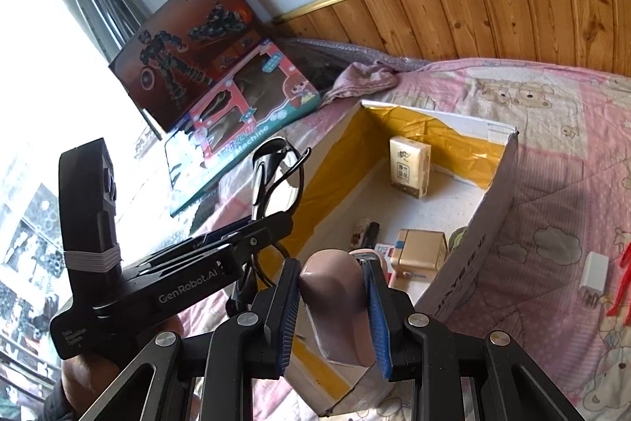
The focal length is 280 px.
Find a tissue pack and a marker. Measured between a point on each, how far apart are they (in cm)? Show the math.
Tissue pack: pixel (409, 172), depth: about 35.6 cm
Marker: pixel (371, 233), depth: about 36.7 cm
Difference in the image plane: about 9.5 cm
Depth difference = 36.7 - 35.6 = 1.1 cm
Total distance = sqrt(difference in the image plane^2 + depth difference^2) = sqrt(9.5^2 + 1.1^2) = 9.6 cm
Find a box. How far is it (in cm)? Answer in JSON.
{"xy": [489, 222], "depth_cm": 22.4}
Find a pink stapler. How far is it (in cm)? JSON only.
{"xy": [338, 311], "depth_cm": 10.6}
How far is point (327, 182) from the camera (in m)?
0.388
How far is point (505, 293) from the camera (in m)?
0.242
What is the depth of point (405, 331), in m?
0.074
